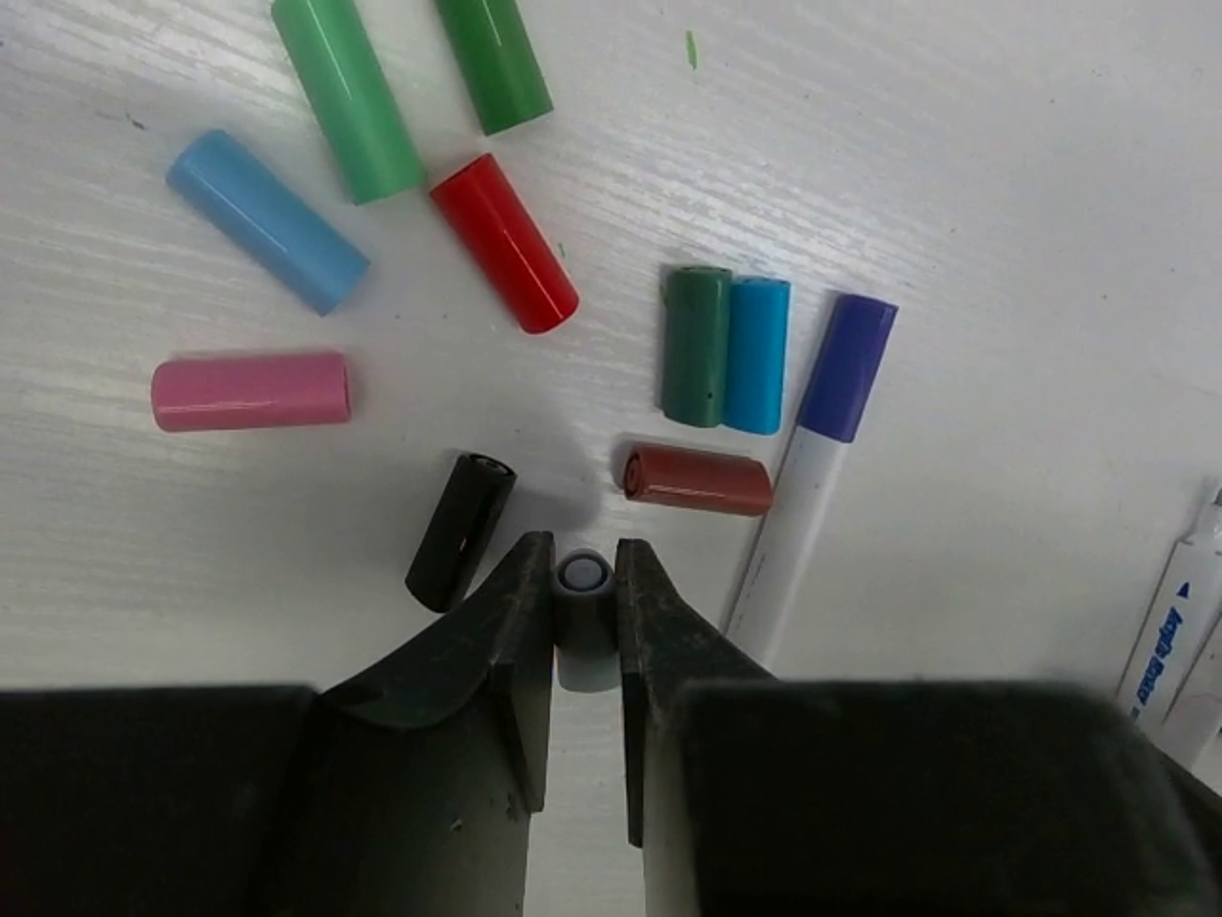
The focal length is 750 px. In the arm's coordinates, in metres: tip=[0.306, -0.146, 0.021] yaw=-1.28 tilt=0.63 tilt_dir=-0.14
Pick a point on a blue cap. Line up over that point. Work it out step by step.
Blue cap: at (860, 329)
Spot straight below the gripper: (587, 550)
Error right in the picture ≈ 0.060 m
Error up in the picture ≈ 0.040 m
Picture right, in the arm's axes = (cos(yaw), sin(yaw)) = (cos(-1.28), sin(-1.28)) = (0.287, -0.958)
Picture up, in the arm's axes = (-sin(yaw), cos(yaw)) = (0.958, 0.287)
Move = error right × picture right + error up × picture up = 0.060 × (0.287, -0.958) + 0.040 × (0.958, 0.287) = (0.056, -0.046) m
New position = tip + move = (0.306, -0.146) + (0.056, -0.046) = (0.362, -0.192) m
Distance to move = √(0.056² + (-0.046)²) = 0.072 m
Lined up to begin with (within 0.02 m)? 0.072 ≥ 0.02, so no
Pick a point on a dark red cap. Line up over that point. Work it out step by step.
Dark red cap: at (478, 199)
Spot straight below the gripper: (587, 550)
Error right in the picture ≈ -0.017 m
Error up in the picture ≈ 0.067 m
Picture right, in the arm's axes = (cos(yaw), sin(yaw)) = (cos(-1.28), sin(-1.28)) = (0.287, -0.958)
Picture up, in the arm's axes = (-sin(yaw), cos(yaw)) = (0.958, 0.287)
Move = error right × picture right + error up × picture up = -0.017 × (0.287, -0.958) + 0.067 × (0.958, 0.287) = (0.059, 0.036) m
New position = tip + move = (0.306, -0.146) + (0.059, 0.036) = (0.365, -0.110) m
Distance to move = √(0.059² + 0.036²) = 0.069 m
Lined up to begin with (within 0.02 m)? 0.069 ≥ 0.02, so no
